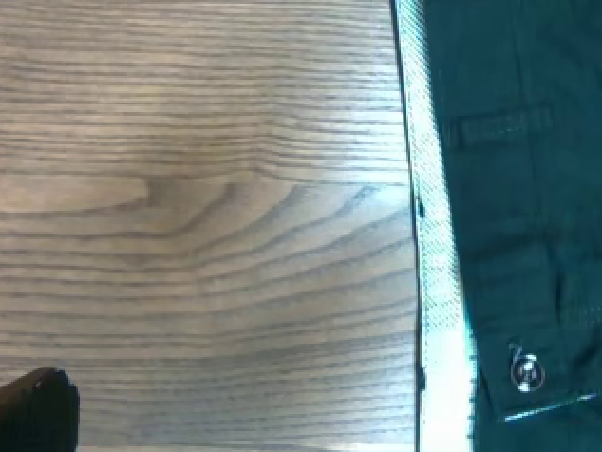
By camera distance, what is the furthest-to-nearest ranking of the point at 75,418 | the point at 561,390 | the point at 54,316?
the point at 54,316 → the point at 561,390 → the point at 75,418

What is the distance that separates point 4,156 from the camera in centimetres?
29.3

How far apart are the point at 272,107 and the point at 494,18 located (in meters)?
0.111

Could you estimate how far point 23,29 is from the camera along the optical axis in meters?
0.288

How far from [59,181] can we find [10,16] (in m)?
0.078

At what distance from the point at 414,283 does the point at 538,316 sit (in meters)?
0.058

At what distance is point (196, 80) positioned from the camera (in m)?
0.285

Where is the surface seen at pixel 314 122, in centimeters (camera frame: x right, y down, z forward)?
(0.7, -4.8, 28.3)

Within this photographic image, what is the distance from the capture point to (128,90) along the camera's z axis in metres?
0.287

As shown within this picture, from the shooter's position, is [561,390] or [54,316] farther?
[54,316]

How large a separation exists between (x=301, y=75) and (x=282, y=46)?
0.051 ft

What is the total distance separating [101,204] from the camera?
0.292 m

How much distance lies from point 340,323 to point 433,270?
5.0cm

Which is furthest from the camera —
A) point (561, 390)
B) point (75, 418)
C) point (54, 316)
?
point (54, 316)

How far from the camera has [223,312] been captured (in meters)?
0.293

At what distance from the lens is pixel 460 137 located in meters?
0.278

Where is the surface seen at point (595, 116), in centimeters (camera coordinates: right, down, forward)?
(13.7, -5.1, 27.1)

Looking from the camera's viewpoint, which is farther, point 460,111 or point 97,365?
point 97,365

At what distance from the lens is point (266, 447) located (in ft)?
0.973

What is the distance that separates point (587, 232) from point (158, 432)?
21.9 centimetres

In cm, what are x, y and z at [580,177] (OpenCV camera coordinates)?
(13.0, -2.2, 27.3)

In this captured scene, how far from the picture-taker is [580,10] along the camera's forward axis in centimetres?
26.8
